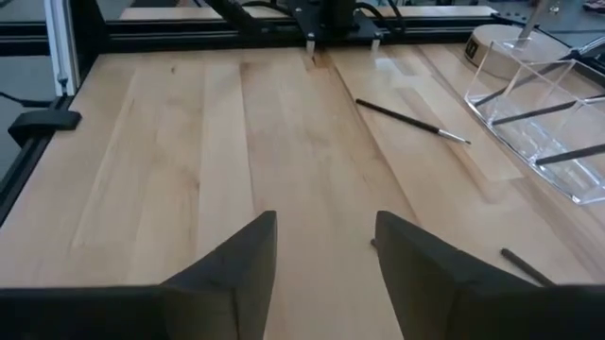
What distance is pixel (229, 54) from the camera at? 45.6 cm
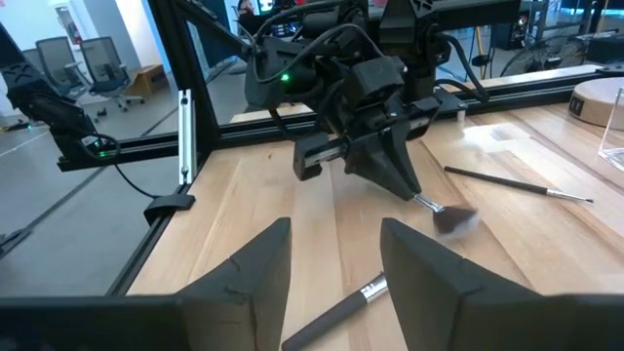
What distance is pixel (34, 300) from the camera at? 3.4 cm
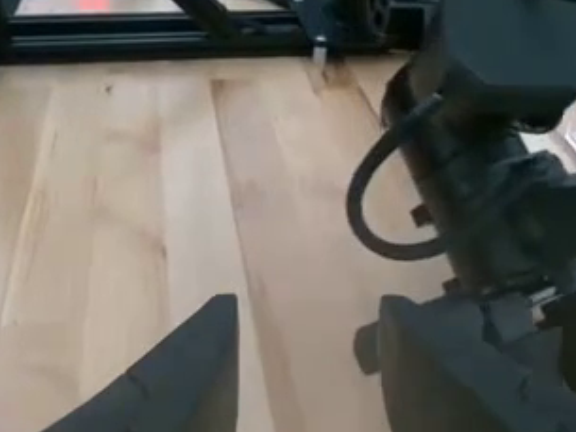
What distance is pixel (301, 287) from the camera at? 36.5 cm
